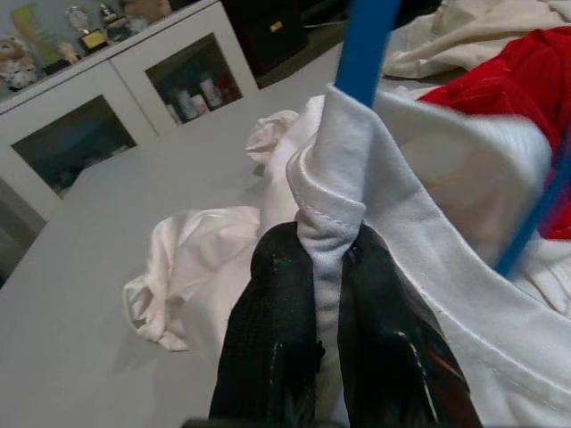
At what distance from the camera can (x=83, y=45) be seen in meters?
1.115

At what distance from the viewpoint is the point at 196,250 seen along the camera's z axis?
27.6 cm

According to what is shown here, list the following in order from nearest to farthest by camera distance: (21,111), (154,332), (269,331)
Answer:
(269,331) → (154,332) → (21,111)

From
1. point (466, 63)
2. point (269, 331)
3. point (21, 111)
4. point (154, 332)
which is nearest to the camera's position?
point (269, 331)

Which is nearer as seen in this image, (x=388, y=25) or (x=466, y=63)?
(x=388, y=25)

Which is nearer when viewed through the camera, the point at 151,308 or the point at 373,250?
the point at 373,250

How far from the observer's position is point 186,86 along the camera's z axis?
1.088 m

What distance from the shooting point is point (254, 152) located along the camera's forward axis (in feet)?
1.456

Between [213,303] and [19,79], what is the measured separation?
3.948 feet

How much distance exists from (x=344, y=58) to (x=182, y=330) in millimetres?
241

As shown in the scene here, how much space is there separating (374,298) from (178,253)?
9.37 inches

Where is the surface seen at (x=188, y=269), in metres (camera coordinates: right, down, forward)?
(-0.075, 0.040, 0.267)

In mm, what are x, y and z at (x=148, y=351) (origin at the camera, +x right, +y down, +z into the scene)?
(-120, 116, 306)

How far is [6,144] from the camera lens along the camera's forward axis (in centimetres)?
84.4

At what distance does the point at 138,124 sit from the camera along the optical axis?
100.3 centimetres

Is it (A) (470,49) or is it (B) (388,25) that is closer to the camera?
(B) (388,25)

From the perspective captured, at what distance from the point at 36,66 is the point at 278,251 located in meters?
1.337

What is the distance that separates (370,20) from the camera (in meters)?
0.063

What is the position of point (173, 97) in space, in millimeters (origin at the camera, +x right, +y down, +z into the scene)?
(-348, -353, 1076)

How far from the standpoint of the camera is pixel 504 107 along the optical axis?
26.3 cm

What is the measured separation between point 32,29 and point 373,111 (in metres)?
1.354

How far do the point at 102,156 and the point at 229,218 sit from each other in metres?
0.857

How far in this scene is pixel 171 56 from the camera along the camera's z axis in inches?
40.06
